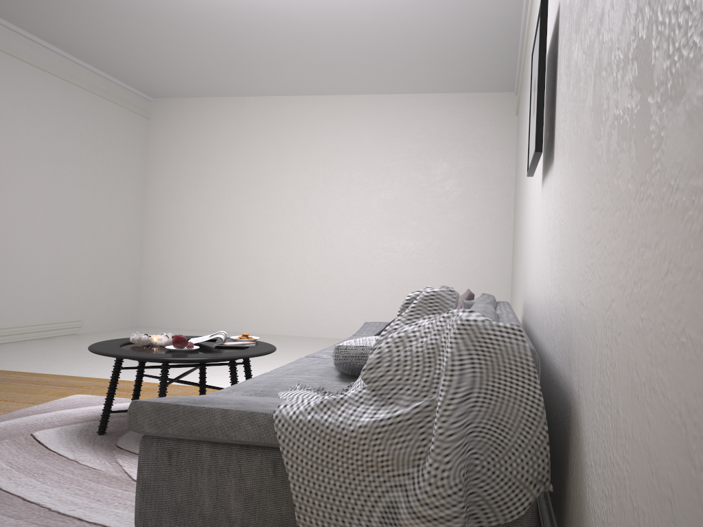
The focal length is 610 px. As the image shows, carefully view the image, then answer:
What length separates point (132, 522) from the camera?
2003 millimetres

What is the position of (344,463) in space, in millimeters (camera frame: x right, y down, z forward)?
(-78, 494, 1506)

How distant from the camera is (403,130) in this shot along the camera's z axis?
7867 millimetres

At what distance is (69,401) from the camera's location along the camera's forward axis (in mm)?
3680

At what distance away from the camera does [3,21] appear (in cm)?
596

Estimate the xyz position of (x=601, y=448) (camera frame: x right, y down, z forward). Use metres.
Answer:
(0.40, 0.32, 1.07)

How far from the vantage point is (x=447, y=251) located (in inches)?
304

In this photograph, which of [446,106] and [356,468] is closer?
[356,468]

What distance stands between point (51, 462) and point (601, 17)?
262 cm

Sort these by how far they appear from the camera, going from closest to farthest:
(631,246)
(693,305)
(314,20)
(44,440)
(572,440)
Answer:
(693,305) → (631,246) → (572,440) → (44,440) → (314,20)

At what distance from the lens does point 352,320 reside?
794 centimetres

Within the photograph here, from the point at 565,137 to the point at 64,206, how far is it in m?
6.57

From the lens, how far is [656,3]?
2.64ft

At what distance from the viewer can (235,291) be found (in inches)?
325

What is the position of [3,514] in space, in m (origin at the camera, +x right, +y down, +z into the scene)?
(-1.24, 0.83, 2.03)

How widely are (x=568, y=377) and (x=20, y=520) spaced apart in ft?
5.87

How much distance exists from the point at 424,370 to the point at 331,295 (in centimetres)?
650

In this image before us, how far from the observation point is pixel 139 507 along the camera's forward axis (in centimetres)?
167

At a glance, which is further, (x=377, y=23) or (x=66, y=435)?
(x=377, y=23)

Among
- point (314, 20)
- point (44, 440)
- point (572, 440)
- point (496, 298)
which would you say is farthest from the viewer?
point (496, 298)

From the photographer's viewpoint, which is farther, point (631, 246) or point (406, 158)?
point (406, 158)

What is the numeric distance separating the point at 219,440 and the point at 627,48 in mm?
1297

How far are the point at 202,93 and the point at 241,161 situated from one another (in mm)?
1053
